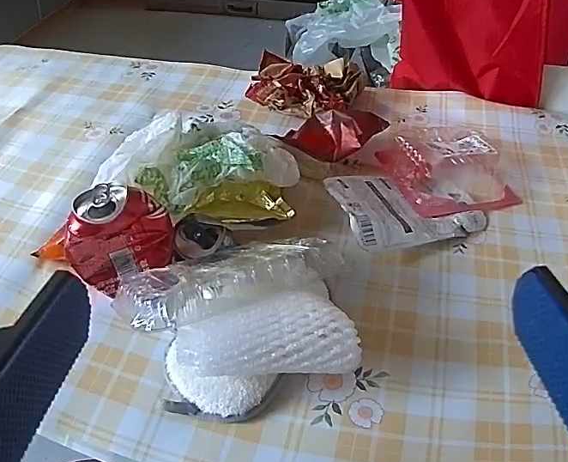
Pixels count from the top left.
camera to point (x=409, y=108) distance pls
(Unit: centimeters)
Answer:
About 71.0 centimeters.
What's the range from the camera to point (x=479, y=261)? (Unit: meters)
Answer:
The camera is 0.508 meters from point (x=479, y=261).
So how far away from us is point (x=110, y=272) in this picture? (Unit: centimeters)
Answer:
Around 44.9 centimeters.
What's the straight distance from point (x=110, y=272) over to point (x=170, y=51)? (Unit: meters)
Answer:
They're about 1.603 meters apart.
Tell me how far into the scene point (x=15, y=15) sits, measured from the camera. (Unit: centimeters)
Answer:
173.4 centimeters from the camera.
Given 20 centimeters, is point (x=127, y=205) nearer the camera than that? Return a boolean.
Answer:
false
